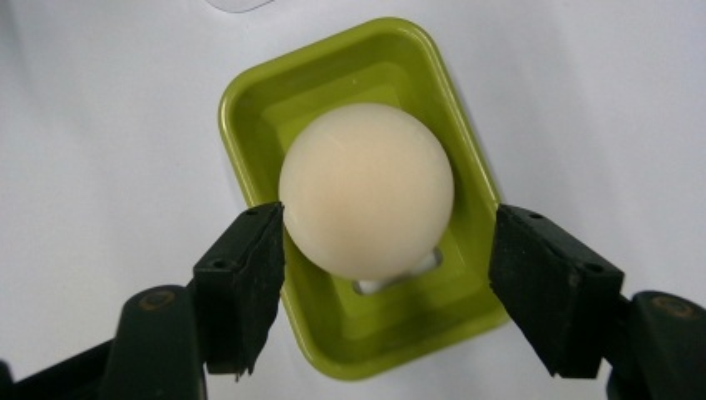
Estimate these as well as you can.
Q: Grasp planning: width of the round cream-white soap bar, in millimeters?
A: 63 mm
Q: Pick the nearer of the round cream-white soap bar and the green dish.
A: The round cream-white soap bar
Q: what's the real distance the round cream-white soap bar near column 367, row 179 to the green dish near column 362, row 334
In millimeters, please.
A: 70 mm
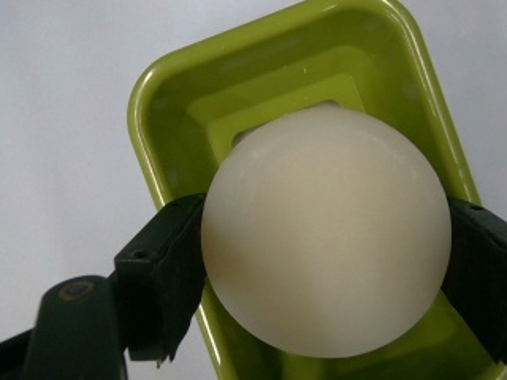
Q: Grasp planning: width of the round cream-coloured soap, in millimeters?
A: 55 mm
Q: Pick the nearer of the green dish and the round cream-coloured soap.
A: The round cream-coloured soap
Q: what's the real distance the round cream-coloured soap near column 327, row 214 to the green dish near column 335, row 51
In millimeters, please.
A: 73 mm
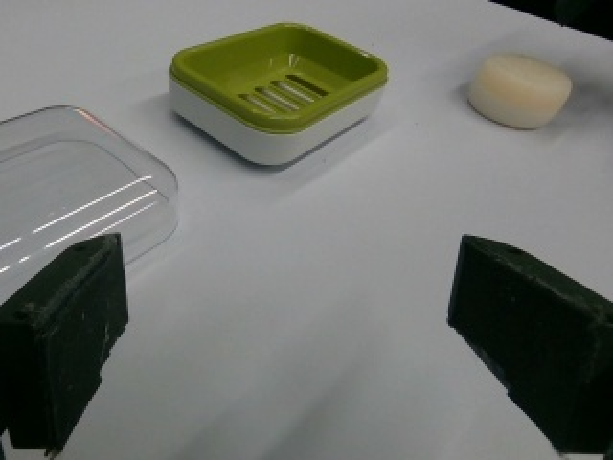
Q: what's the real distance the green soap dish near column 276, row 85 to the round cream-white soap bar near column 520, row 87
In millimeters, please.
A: 178 mm
